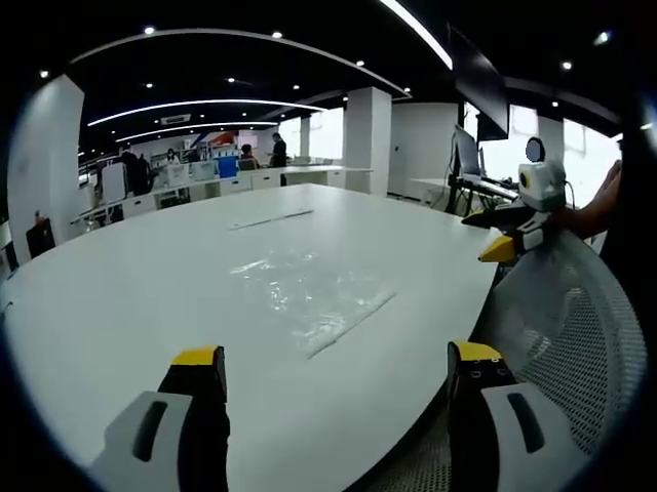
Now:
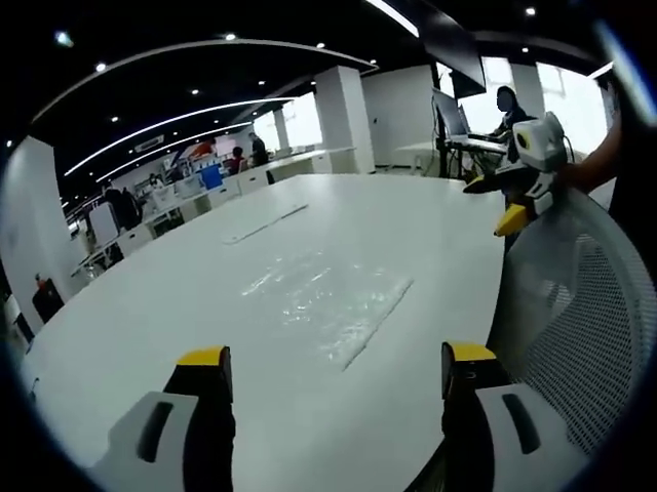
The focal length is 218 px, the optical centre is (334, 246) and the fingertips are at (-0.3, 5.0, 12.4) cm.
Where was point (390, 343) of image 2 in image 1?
[361, 343]
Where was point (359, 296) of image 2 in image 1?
[342, 297]
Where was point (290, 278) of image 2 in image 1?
[281, 269]
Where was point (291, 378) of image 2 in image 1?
[258, 356]
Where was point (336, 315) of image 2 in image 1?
[316, 308]
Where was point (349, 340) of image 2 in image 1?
[322, 333]
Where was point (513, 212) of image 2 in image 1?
[500, 242]
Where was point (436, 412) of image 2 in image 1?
[410, 410]
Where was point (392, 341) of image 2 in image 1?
[364, 342]
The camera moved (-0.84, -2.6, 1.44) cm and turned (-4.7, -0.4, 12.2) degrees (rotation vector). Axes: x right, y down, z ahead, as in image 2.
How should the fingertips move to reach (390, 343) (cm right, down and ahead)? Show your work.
In image 1: (361, 343)
Lens distortion: too large to triangulate
Estimated depth ≈ 21.5 cm
Right of the camera ≈ 6.1 cm
Down from the camera ≈ 10.6 cm
From the fingertips = (right, down, depth) - fingertips = (6.1, 10.6, 21.5) - (-0.3, 5.0, 12.4) = (6.4, 5.6, 9.1) cm
Would the fingertips close on that exact spot? no
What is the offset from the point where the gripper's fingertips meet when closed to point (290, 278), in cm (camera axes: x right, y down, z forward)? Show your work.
In image 1: (281, 269)
Lens distortion: small
Without the rotation = (281, 269) rotated by (4.7, 0.4, -12.2) degrees = (287, 262)
Shift in y = 262 - 278 = -16 px
Pixels from centre = 262 - 246 = 16 px
Depth = (focal length * move down - pixels from centre * move ahead) / shift = (218 * (-2.6) - 16 * 1.44) / (-16) = (-566.8 - 23.04) / (-16) = -589.84 / (-16) = 36.9 cm
Right of the camera ≈ -7.7 cm
Down from the camera ≈ 5.5 cm
From the fingertips = (right, down, depth) - fingertips = (-7.7, 5.5, 36.9) - (-0.3, 5.0, 12.4) = (-7.4, 0.5, 24.5) cm
Would the fingertips close on that exact spot? no
